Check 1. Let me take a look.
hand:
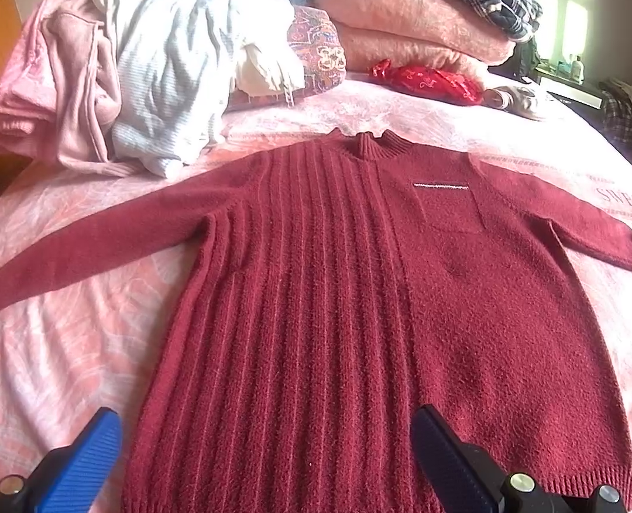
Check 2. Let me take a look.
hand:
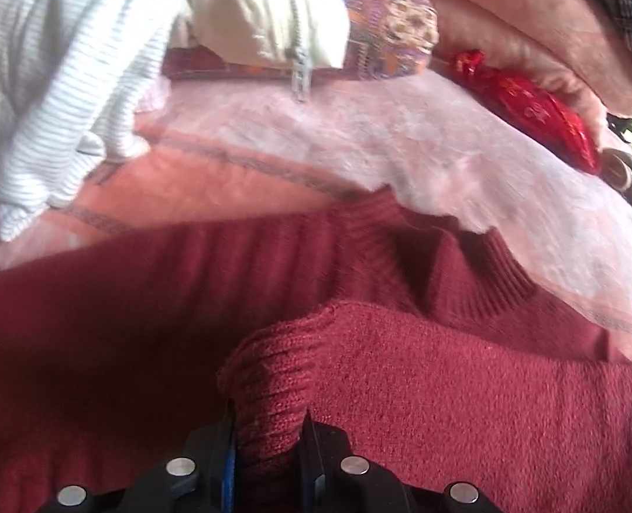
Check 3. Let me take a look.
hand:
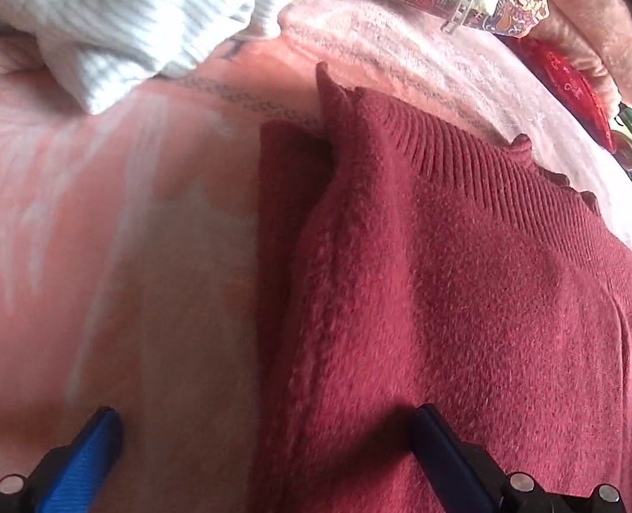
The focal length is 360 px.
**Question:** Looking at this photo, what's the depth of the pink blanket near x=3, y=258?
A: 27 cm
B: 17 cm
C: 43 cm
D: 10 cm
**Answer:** D

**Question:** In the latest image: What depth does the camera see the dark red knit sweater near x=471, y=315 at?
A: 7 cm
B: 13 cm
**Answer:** B

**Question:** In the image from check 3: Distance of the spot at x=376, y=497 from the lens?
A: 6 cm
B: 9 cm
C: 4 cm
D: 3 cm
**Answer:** B

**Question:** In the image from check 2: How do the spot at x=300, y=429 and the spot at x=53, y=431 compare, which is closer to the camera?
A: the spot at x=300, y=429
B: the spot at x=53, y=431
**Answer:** A

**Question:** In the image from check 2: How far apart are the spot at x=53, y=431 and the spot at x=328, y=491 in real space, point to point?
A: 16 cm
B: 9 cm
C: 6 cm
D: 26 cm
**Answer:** A

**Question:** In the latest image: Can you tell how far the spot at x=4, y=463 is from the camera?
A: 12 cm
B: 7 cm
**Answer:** B

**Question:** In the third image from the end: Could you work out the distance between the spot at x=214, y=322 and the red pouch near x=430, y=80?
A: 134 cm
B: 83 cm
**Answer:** B

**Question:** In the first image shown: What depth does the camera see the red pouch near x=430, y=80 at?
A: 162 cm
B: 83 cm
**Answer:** B

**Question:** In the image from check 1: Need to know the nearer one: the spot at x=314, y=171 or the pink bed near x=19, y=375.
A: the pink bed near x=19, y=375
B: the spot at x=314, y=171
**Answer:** A

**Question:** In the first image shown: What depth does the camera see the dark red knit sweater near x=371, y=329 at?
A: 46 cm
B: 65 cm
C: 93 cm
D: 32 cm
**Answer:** D

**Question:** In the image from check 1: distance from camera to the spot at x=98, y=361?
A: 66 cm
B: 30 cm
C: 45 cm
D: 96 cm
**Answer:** B

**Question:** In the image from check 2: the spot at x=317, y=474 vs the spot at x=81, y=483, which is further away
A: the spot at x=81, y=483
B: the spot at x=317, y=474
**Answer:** A

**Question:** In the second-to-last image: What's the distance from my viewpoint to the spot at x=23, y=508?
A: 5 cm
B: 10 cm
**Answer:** B

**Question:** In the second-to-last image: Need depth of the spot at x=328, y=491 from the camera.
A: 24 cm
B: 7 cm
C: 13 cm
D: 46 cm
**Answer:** B

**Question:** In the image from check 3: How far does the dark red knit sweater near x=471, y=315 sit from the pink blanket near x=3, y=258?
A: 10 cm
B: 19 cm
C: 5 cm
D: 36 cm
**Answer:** B

